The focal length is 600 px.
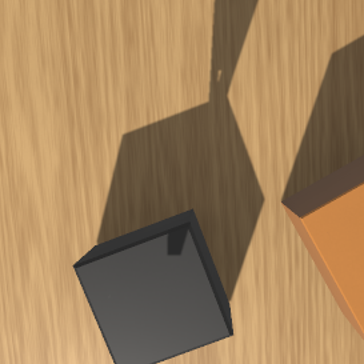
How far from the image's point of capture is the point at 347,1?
22.9 centimetres

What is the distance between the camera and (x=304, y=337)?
238 mm

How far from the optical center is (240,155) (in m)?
0.235

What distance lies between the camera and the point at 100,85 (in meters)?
0.236

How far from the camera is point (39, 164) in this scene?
23.9cm

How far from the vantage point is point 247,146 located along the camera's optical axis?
234 millimetres

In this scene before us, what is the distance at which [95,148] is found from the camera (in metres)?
0.237

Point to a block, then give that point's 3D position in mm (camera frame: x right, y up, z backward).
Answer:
[155, 292], at (-9, -37, -198)

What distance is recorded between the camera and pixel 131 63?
9.24 inches
